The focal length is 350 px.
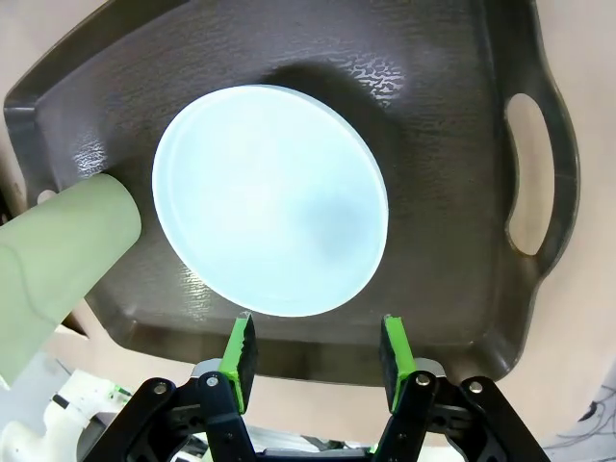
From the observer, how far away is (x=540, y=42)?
11.6 cm

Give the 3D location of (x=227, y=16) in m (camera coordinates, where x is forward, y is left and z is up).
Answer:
(0.162, 0.039, 0.122)

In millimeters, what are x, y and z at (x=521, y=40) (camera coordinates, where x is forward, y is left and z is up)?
(119, -102, 92)

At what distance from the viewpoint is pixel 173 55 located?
186 mm

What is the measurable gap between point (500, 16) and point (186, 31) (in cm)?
16.8

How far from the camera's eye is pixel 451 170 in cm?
16.9

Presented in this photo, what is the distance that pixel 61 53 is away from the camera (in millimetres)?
189

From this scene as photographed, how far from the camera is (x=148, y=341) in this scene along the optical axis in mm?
360

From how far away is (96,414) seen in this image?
2.356ft

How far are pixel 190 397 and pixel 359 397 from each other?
0.799ft

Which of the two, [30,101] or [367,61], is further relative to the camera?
[30,101]

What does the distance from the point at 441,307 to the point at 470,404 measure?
0.133 m

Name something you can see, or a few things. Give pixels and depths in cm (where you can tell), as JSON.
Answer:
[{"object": "pale green cup", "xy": [58, 261], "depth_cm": 18.4}, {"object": "light blue bowl", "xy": [269, 196]}]

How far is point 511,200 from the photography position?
0.164 m

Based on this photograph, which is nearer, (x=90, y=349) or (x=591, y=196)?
(x=591, y=196)

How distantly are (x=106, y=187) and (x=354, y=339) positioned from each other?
0.228 metres

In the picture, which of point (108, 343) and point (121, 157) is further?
point (108, 343)

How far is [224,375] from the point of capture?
0.107 metres
